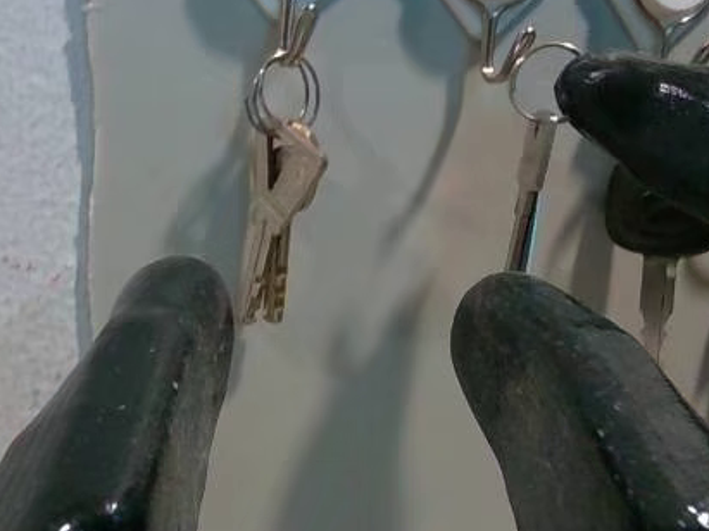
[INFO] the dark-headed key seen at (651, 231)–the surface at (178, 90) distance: 14.9 cm.
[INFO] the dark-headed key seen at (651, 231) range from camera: 22.4 cm.
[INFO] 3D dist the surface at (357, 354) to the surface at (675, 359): 12.3 cm.
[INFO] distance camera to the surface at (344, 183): 20.1 cm.
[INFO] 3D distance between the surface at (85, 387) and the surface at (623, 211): 19.7 cm.
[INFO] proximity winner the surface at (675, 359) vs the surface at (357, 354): The surface at (357, 354).
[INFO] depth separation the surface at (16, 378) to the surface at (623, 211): 4.0 cm.
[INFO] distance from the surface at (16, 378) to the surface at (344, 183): 10.7 cm.
